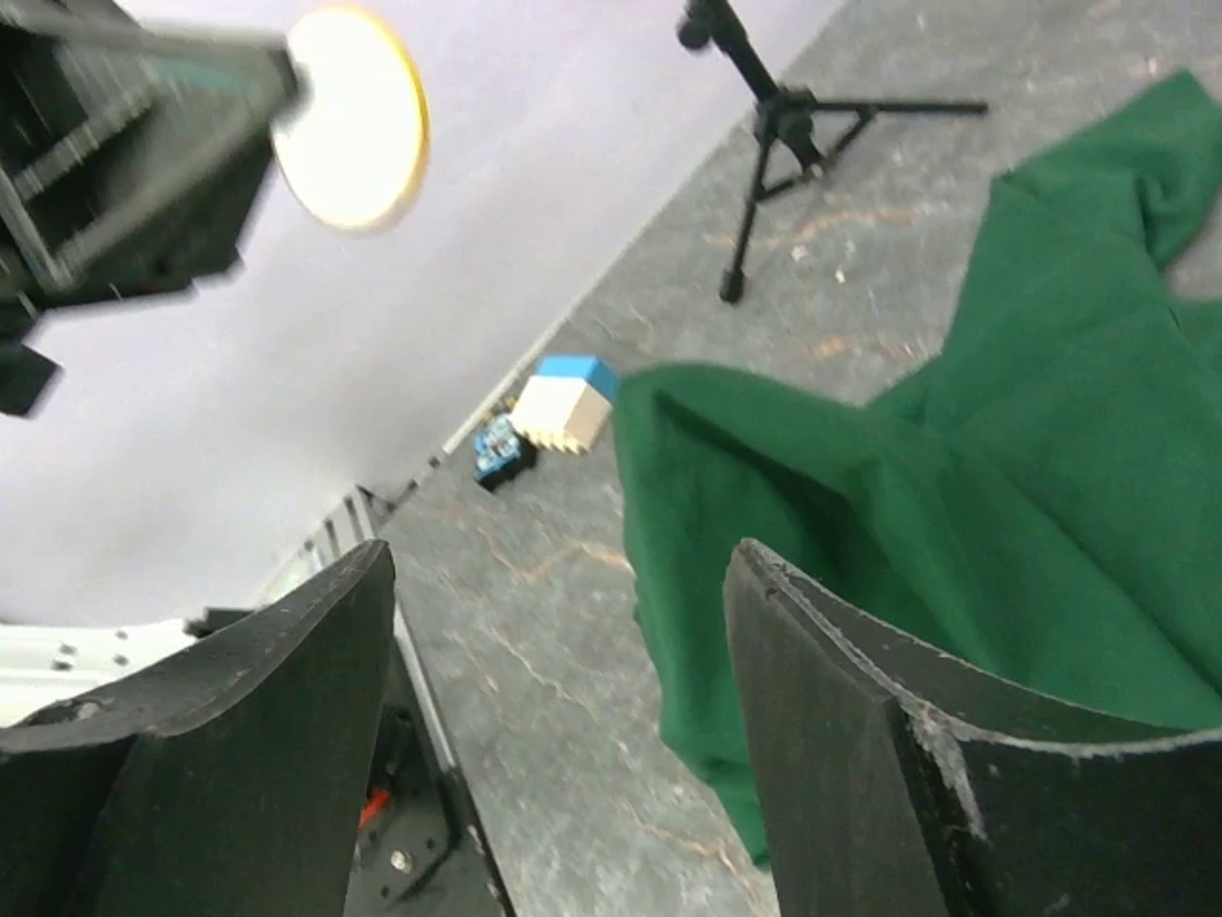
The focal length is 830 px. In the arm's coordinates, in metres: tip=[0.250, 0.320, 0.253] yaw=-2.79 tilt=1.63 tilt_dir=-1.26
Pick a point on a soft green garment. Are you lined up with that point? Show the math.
Soft green garment: pixel (1091, 507)
Spot straight below the gripper: (998, 881)
Error right in the image ≈ 0.082 m
Error up in the image ≈ 0.110 m
Image right, in the arm's axes = (cos(yaw), sin(yaw)) = (cos(-2.79), sin(-2.79)) = (-0.939, -0.344)
Image up, in the arm's axes = (-sin(yaw), cos(yaw)) = (0.344, -0.939)
Move = error right · image right + error up · image up = 0.082 · (-0.939, -0.344) + 0.110 · (0.344, -0.939) = (-0.039, -0.131) m
Target = tip + move = (0.250, 0.320) + (-0.039, -0.131) = (0.211, 0.189) m
Length of the move = √((-0.039)² + (-0.131)²) = 0.137 m
Lined up (within 0.02 m)? 0.137 ≥ 0.02, so no
